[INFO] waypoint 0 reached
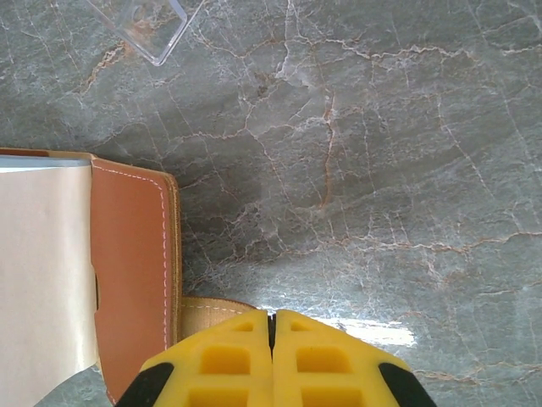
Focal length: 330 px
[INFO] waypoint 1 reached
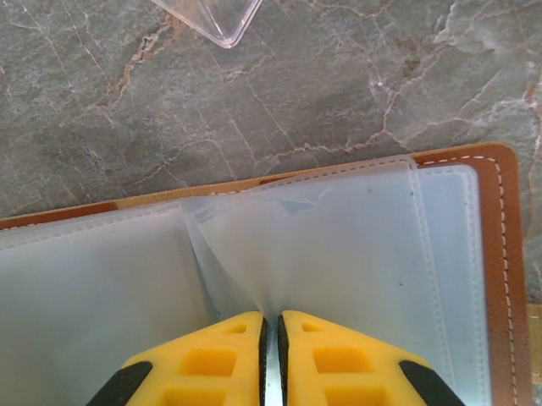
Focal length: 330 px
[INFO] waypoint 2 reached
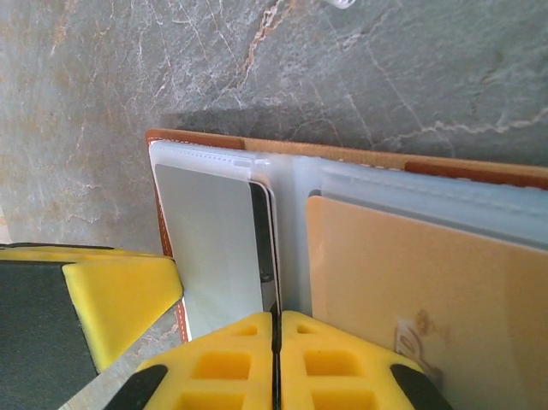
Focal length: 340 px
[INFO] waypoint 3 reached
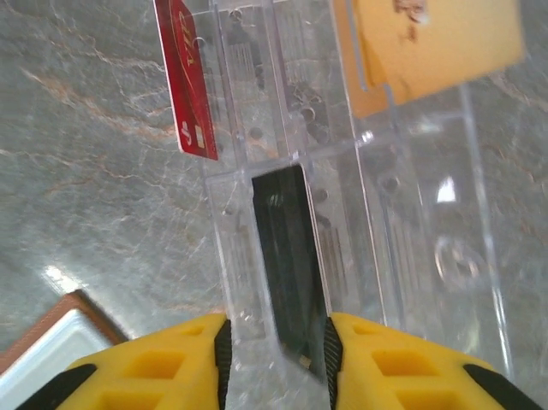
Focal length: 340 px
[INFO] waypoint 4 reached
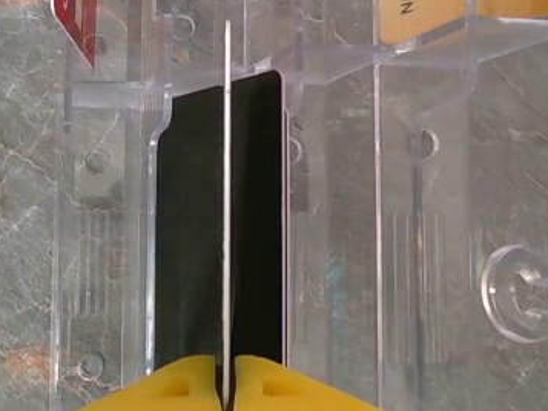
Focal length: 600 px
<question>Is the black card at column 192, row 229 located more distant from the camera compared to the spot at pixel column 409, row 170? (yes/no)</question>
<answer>No.</answer>
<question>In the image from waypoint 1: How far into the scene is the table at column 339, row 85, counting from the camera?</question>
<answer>8 cm.</answer>
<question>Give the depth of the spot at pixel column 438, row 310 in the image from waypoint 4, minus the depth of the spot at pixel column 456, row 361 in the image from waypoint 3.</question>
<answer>14 cm.</answer>
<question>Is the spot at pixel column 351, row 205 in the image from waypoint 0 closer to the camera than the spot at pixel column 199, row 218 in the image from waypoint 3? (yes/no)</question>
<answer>Yes.</answer>
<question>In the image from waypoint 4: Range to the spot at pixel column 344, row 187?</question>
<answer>20 cm.</answer>
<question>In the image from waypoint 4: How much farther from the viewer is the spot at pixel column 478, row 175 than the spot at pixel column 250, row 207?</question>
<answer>10 cm.</answer>
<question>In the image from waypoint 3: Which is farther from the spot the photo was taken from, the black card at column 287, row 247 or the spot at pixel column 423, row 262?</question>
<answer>The spot at pixel column 423, row 262.</answer>
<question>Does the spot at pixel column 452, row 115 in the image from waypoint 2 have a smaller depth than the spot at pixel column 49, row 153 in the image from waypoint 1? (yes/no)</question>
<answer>Yes.</answer>
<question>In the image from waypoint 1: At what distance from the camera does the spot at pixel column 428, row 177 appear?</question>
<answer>8 cm.</answer>
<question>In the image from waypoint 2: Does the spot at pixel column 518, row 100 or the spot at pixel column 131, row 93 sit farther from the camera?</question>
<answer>The spot at pixel column 131, row 93.</answer>
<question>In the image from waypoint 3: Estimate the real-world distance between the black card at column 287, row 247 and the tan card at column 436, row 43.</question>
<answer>9 cm.</answer>
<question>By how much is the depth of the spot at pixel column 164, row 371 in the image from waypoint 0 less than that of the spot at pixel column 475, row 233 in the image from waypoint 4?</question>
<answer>15 cm.</answer>
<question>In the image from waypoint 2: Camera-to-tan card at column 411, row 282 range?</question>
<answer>6 cm.</answer>
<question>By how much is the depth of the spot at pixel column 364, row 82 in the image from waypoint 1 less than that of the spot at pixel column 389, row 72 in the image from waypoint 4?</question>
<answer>12 cm.</answer>
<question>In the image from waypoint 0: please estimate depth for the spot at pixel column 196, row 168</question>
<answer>14 cm.</answer>
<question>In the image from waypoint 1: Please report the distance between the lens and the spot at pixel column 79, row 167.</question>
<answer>10 cm.</answer>
